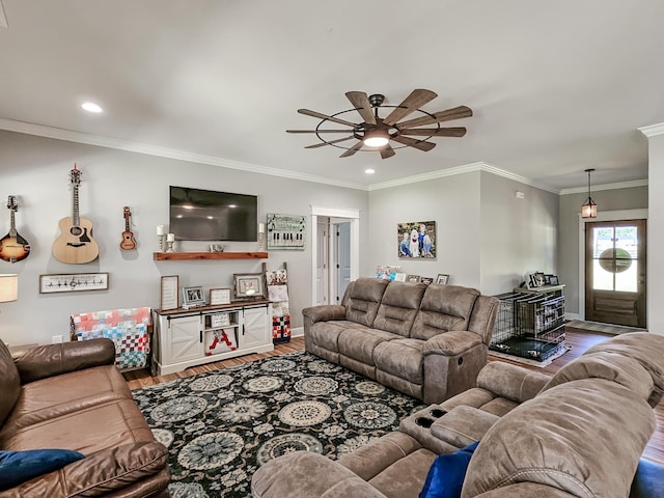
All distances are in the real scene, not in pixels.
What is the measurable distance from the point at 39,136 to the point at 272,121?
8.03ft

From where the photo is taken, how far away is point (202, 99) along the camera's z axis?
2818 mm

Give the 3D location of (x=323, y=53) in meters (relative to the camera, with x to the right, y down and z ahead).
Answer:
(-0.06, -1.26, 2.16)

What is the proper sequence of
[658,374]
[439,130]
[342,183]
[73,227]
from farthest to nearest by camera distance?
[342,183]
[73,227]
[439,130]
[658,374]

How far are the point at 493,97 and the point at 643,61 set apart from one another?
3.02 feet

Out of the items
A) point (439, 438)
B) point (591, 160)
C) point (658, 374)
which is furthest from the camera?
point (591, 160)

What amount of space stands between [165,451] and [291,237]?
4.17 m

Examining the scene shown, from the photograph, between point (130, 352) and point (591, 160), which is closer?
point (130, 352)

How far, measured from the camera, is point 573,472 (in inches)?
25.8

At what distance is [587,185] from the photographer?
6633 mm

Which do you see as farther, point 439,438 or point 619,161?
point 619,161

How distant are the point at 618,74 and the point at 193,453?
13.3ft

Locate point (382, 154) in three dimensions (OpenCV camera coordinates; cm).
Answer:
(49, -92, 325)

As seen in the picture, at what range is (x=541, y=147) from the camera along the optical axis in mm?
4156

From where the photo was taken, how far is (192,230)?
445 cm

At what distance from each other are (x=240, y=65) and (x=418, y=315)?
3.00 metres

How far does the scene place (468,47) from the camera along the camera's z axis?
6.88ft

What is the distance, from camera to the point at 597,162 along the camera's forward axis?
16.1 feet

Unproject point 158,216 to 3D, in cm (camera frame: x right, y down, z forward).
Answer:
(-218, -41, 421)

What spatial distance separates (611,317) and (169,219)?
26.2ft

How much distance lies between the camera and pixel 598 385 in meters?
1.01

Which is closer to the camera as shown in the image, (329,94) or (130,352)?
(329,94)

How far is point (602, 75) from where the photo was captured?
2.42 m
